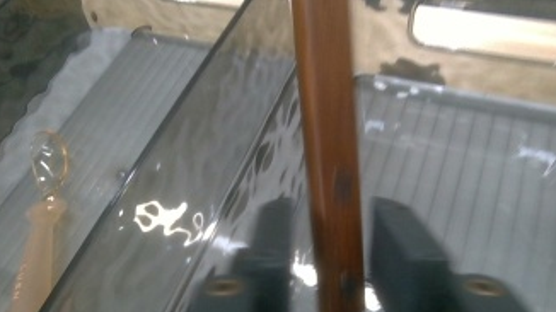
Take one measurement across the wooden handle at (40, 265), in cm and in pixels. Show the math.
Physical span: about 1.8 cm
Edges: (22, 262), (52, 268)
Span in pixels = sqrt((52 - 22)^2 + (268 - 262)^2) = 31 px
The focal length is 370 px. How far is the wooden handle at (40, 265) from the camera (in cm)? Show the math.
Distance = focal length * physical span / span in pixels = 370 * 1.8 / 31 = 21.5 cm
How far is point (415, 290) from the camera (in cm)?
7.3
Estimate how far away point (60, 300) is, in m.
0.130
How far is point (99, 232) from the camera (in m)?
0.138
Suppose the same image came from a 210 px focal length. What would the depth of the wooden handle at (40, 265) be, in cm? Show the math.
Distance = focal length * physical span / span in pixels = 210 * 1.8 / 31 = 12.2 cm
